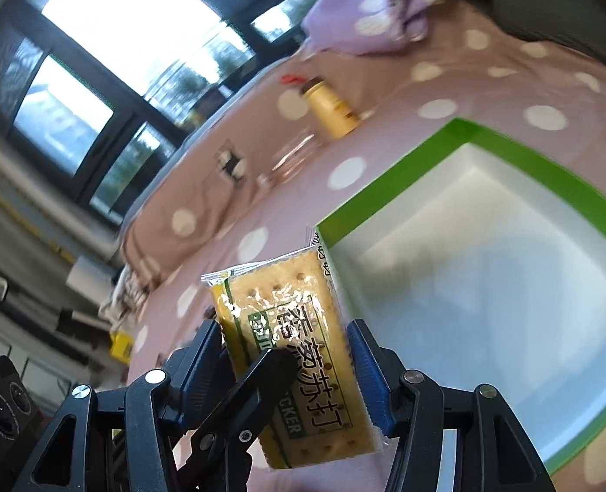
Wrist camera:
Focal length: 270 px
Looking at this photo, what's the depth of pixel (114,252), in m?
1.213 m
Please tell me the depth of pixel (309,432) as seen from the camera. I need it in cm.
9.7 cm
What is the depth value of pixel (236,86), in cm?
111.8 cm
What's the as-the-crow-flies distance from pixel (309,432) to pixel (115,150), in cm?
141.3 cm
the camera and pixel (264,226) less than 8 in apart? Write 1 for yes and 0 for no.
0
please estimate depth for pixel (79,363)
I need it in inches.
65.2 in
